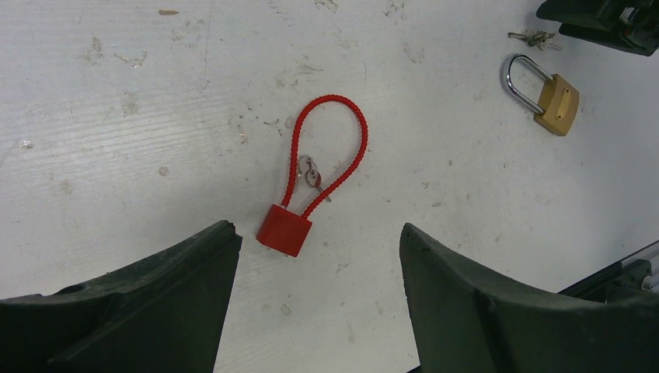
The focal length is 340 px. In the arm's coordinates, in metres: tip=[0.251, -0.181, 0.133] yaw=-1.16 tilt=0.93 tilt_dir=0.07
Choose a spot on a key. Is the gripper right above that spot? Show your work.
Key: pixel (314, 180)
Spot straight below the gripper: (257, 207)
Offset right in the picture ≈ 0.046 m
Offset up in the picture ≈ 0.021 m
Picture right, in the arm's axes = (cos(yaw), sin(yaw)) = (cos(-1.16), sin(-1.16)) = (0.399, -0.917)
Picture up, in the arm's axes = (-sin(yaw), cos(yaw)) = (0.917, 0.399)
Move = offset right × picture right + offset up × picture up = 0.046 × (0.399, -0.917) + 0.021 × (0.917, 0.399) = (0.038, -0.034) m
Goal = tip + move = (0.251, -0.181) + (0.038, -0.034) = (0.289, -0.215) m
Length of the move = √(0.038² + (-0.034)²) = 0.051 m
Lined up (within 0.02 m)? 0.051 ≥ 0.02, so no
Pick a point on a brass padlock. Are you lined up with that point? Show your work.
Brass padlock: pixel (556, 106)
Spot straight below the gripper: (257, 207)
Offset right in the picture ≈ 0.329 m
Offset up in the picture ≈ 0.105 m
Picture right, in the arm's axes = (cos(yaw), sin(yaw)) = (cos(-1.16), sin(-1.16)) = (0.399, -0.917)
Picture up, in the arm's axes = (-sin(yaw), cos(yaw)) = (0.917, 0.399)
Move = offset right × picture right + offset up × picture up = 0.329 × (0.399, -0.917) + 0.105 × (0.917, 0.399) = (0.228, -0.260) m
Goal = tip + move = (0.251, -0.181) + (0.228, -0.260) = (0.479, -0.441) m
Length of the move = √(0.228² + (-0.260)²) = 0.346 m
Lined up (within 0.02 m)? 0.346 ≥ 0.02, so no
